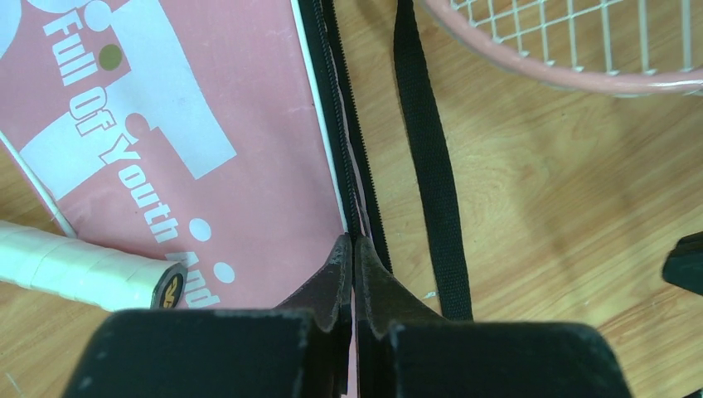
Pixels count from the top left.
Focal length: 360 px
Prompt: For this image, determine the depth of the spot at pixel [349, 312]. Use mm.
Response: Roughly 78 millimetres.

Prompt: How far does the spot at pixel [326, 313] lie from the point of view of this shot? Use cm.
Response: Roughly 7.4 centimetres.

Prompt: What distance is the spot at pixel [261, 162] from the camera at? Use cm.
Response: Roughly 18.1 centimetres.

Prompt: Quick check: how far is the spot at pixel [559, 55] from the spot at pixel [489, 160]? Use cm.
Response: Roughly 6.4 centimetres.

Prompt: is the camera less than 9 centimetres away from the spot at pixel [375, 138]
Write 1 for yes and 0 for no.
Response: 0

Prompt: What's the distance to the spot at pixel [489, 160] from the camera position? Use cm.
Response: Roughly 19.1 centimetres.

